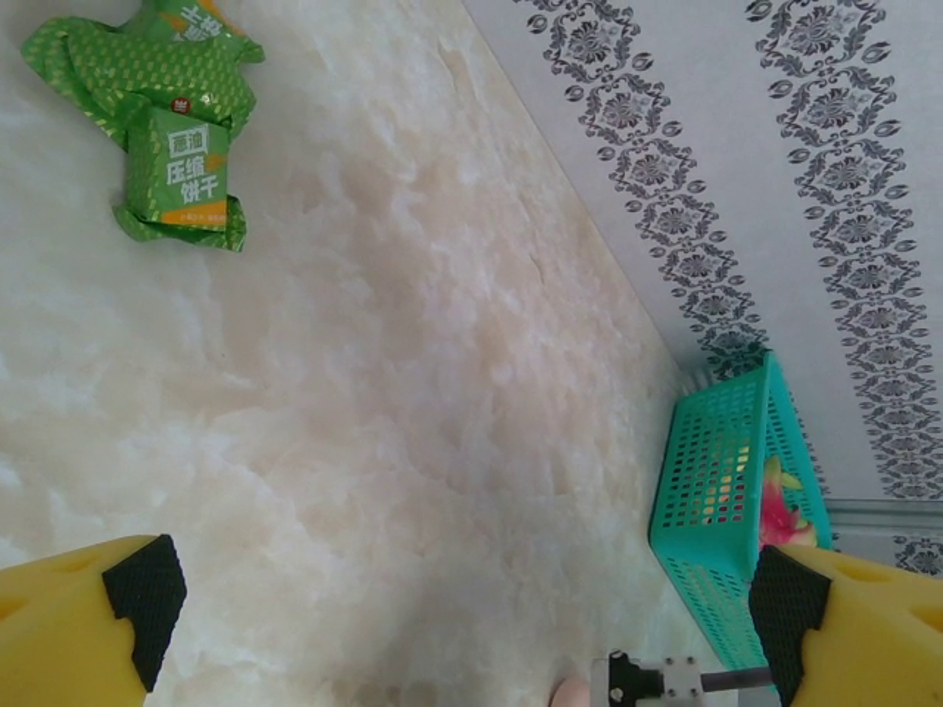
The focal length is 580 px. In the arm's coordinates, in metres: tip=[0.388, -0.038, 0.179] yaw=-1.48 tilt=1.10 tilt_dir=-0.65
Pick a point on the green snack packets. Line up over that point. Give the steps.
Green snack packets: pixel (155, 118)
Where the gripper would land: (66, 535)
Offset right in the image ≈ -0.004 m
Offset up in the image ≈ 0.146 m
Image right, in the arm's axes = (cos(yaw), sin(yaw)) = (cos(-1.48), sin(-1.48)) = (0.091, -0.996)
Image up, in the arm's axes = (-sin(yaw), cos(yaw)) = (0.996, 0.091)
Move = offset right × image right + offset up × image up = -0.004 × (0.091, -0.996) + 0.146 × (0.996, 0.091) = (0.145, 0.017) m
Goal = tip + move = (0.388, -0.038) + (0.145, 0.017) = (0.533, -0.021) m
Distance to move = √(0.145² + 0.017²) = 0.146 m
Lined up to begin with (within 0.02 m)? 0.146 ≥ 0.02, so no
